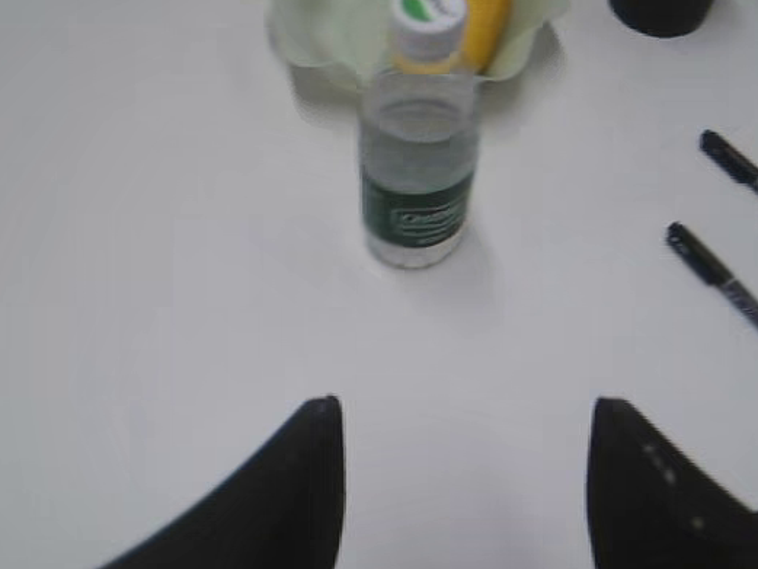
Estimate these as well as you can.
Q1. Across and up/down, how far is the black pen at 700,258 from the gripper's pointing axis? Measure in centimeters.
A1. right: 14.7 centimeters, then down: 8.3 centimeters

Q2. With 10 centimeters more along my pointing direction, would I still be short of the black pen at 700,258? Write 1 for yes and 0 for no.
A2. 1

